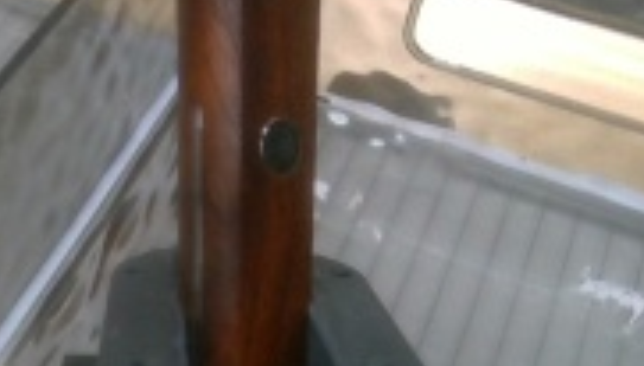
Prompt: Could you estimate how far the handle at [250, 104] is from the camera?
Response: 3.2 in.

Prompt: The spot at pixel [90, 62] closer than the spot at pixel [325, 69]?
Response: Yes.

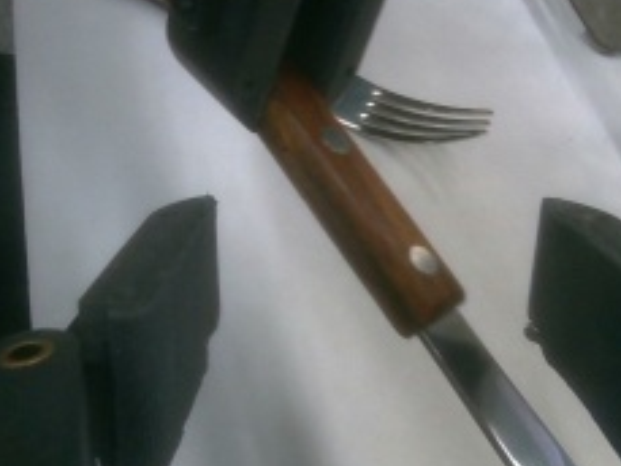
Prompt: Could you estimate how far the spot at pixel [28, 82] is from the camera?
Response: 6.9 in.

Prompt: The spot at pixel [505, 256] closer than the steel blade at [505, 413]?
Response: No.

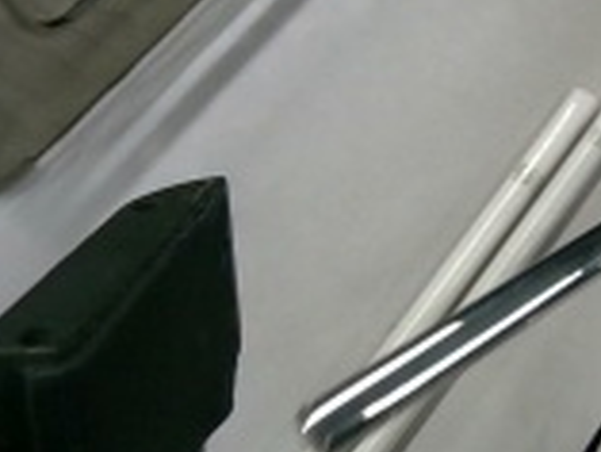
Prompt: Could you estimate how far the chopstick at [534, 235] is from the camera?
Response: 7.7 in.

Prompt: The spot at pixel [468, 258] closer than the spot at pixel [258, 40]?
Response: Yes.

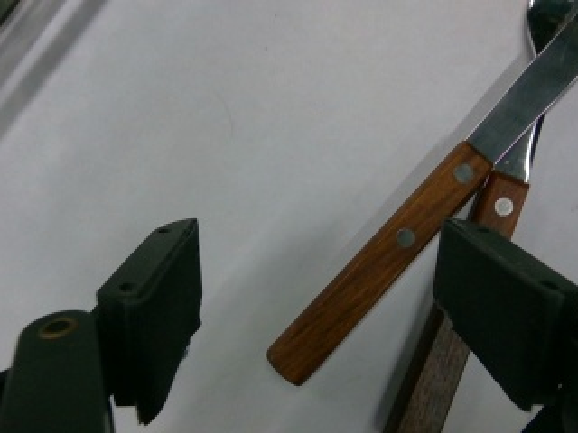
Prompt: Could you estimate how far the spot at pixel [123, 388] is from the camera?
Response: 2.7 in.

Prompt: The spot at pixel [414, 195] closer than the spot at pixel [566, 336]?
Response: No.

